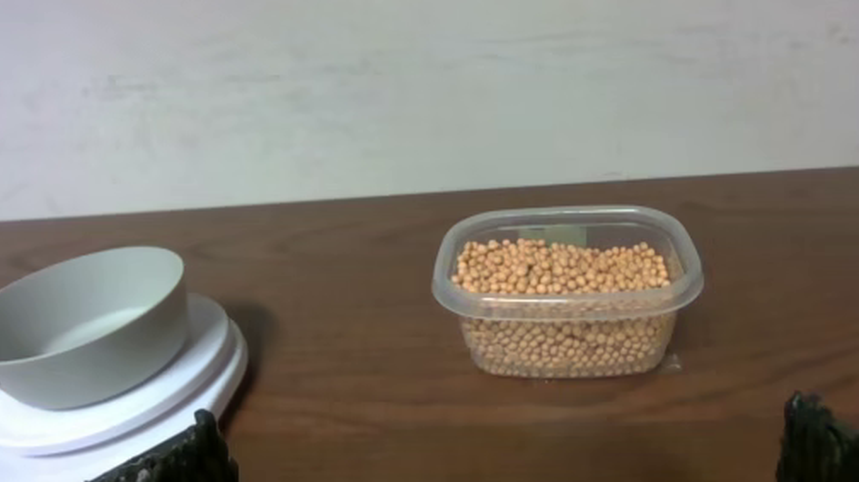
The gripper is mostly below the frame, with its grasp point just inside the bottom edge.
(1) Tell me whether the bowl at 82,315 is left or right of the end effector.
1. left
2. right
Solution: 1
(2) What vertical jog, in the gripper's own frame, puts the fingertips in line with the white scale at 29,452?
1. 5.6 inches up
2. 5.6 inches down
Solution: 2
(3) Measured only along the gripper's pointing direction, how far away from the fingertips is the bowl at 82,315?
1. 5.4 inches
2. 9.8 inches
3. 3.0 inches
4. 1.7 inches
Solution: 2
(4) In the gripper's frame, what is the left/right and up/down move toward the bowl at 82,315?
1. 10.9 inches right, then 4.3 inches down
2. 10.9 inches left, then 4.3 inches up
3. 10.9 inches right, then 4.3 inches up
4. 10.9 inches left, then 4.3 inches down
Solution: 4
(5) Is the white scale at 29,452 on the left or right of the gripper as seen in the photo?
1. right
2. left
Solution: 2
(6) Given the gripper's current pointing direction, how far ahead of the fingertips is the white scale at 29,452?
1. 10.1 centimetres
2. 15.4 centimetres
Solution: 2
